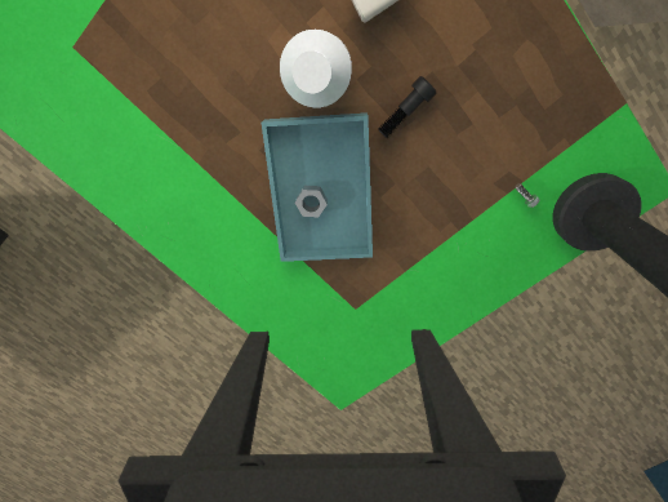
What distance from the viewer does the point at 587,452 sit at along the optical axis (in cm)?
169.9

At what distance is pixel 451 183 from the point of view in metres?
0.489

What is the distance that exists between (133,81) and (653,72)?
1.251m

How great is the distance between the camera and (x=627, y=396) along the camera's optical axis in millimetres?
1565

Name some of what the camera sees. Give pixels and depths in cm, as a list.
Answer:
- bottle (315,67): 32.5 cm
- tray (325,165): 48.3 cm
- bolt (409,105): 43.5 cm
- nut (311,209): 49.7 cm

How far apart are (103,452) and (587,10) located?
2276mm

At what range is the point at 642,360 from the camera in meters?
1.491

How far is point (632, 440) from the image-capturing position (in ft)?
5.453

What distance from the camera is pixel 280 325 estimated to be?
23.06 inches

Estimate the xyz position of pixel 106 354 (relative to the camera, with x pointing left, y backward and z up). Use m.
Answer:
(0.836, -1.564, -0.379)

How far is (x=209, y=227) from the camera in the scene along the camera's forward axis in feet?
1.724

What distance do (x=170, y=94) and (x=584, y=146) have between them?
0.455 meters

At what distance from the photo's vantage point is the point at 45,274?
1.424 m

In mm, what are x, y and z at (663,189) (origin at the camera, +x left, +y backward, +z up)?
(-379, -483, 71)

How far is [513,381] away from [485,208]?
4.179ft
